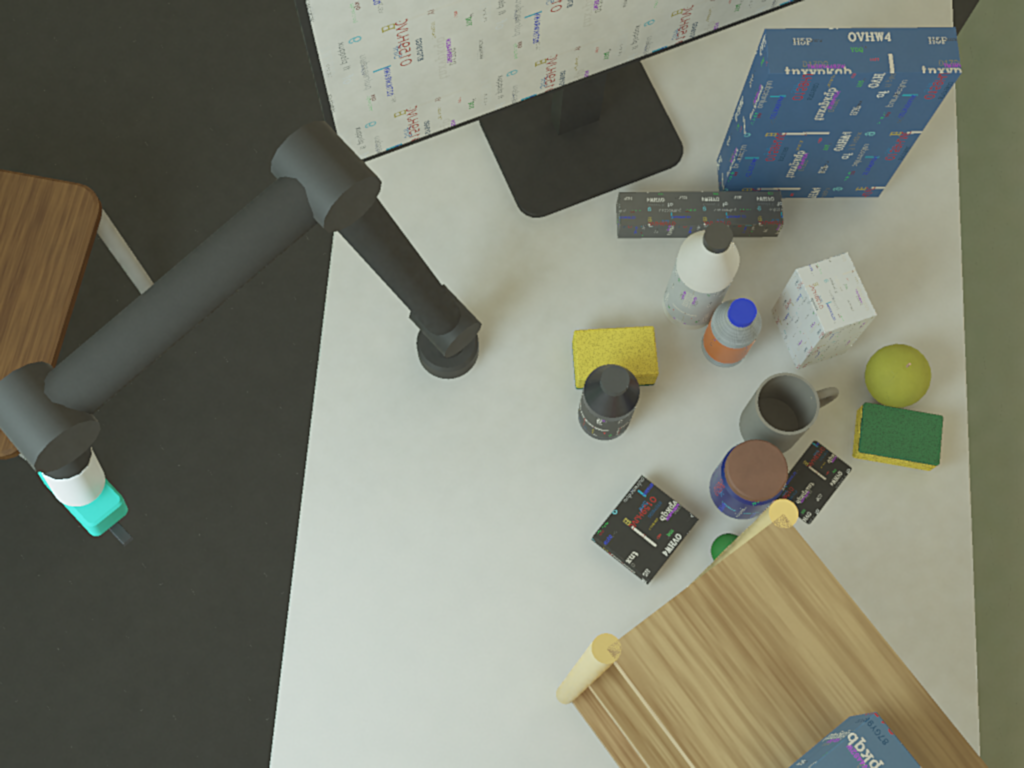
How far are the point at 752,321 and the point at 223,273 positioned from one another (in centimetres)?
67.7

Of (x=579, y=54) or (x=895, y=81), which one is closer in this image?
(x=895, y=81)

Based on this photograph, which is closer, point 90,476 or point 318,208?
point 318,208

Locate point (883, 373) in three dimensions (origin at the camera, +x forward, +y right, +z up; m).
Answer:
(1.437, 0.417, 0.012)

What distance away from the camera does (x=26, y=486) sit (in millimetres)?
2291

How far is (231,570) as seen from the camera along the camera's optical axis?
2253mm

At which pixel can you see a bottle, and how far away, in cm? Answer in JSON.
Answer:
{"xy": [701, 277], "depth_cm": 137.3}

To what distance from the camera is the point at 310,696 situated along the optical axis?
1.381 m

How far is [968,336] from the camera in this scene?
2.269 meters

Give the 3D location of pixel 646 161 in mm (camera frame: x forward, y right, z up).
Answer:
(1565, 165, 272)

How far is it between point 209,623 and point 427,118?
1.181 m

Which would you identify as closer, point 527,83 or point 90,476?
point 90,476

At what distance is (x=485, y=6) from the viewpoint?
122.7cm

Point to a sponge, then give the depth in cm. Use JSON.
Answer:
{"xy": [616, 351], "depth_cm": 146.0}

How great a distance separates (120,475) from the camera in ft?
7.546

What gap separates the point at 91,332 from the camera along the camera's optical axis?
237.9cm

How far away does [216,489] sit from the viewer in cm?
229.5

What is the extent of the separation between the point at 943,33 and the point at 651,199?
0.375m

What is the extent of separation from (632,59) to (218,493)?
1212mm
